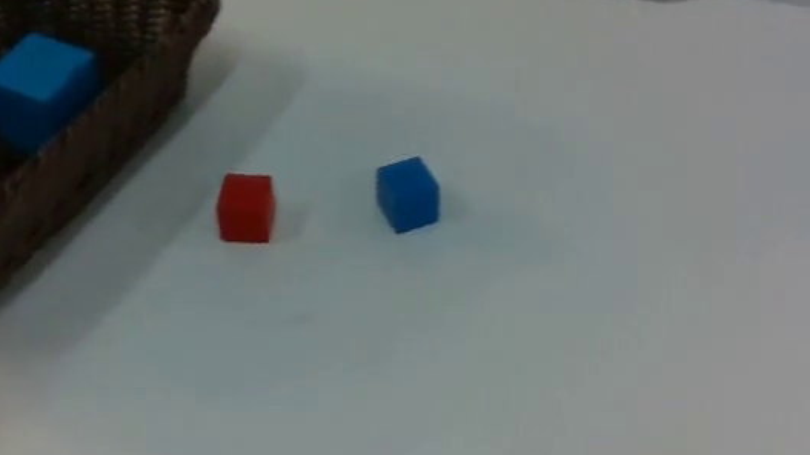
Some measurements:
<question>To bring the big blue block at (43, 82) to the red block at (248, 203), is the motion to the right or to the left in the image? Format: JSON</question>
<answer>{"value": "right"}</answer>
<question>On the screen, which way vertically is the red block at (248, 203) from the big blue block at (43, 82)? Up or down? Format: JSON</question>
<answer>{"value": "down"}</answer>
<question>Is the gripper opening of 0.07 meters too narrow to fit around the red block at (248, 203)? Format: JSON</question>
<answer>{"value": false}</answer>
